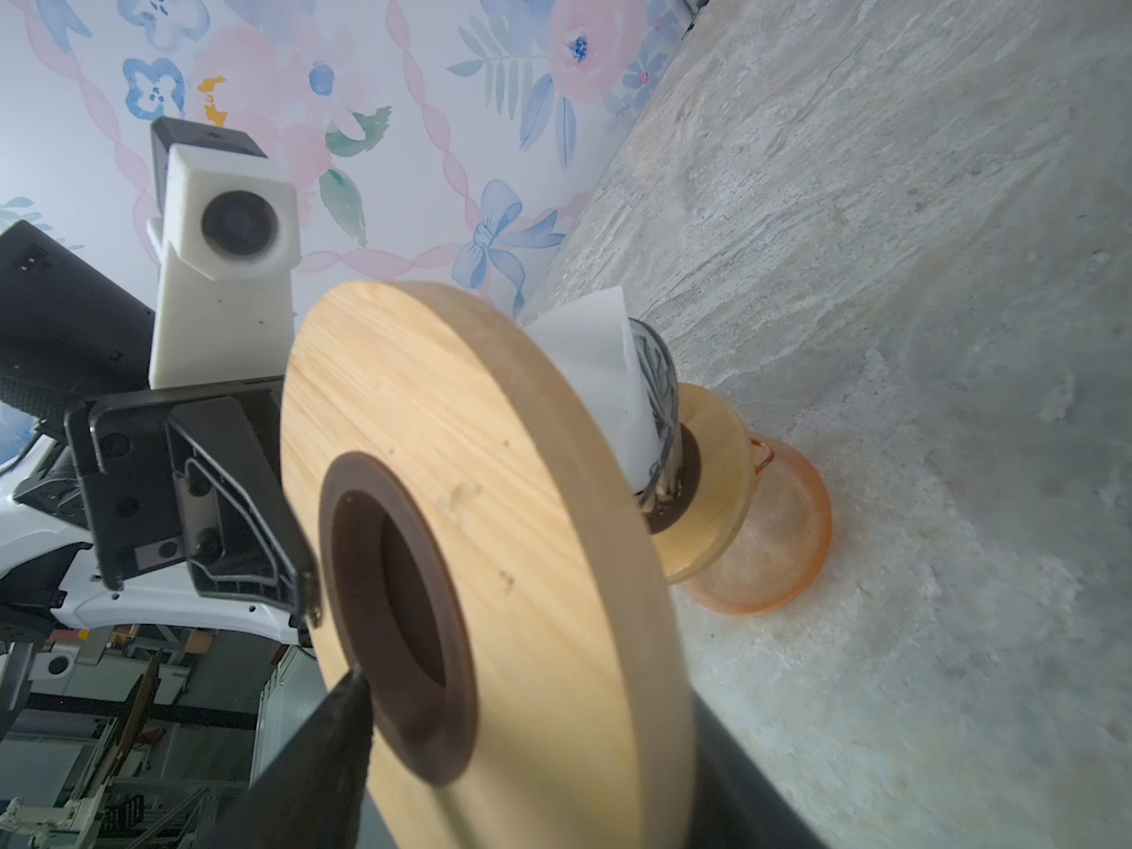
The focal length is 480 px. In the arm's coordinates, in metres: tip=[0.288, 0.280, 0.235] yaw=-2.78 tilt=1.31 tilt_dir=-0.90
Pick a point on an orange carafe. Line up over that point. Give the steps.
Orange carafe: at (760, 544)
Going straight down, the gripper lands at: (892, 776)
Offset right in the picture: about -0.019 m
Offset up in the picture: about 0.110 m
Picture right, in the arm's axes = (cos(yaw), sin(yaw)) = (cos(-2.78), sin(-2.78)) = (-0.935, -0.354)
Picture up, in the arm's axes = (-sin(yaw), cos(yaw)) = (0.354, -0.935)
Move = offset right * picture right + offset up * picture up = -0.019 * (-0.935, -0.354) + 0.110 * (0.354, -0.935) = (0.057, -0.096) m
Target = tip + move = (0.288, 0.280) + (0.057, -0.096) = (0.345, 0.184) m
Distance to move = sqrt(0.057^2 + (-0.096)^2) = 0.112 m
Already lined up (within 0.02 m)? 0.112 >= 0.02, so no
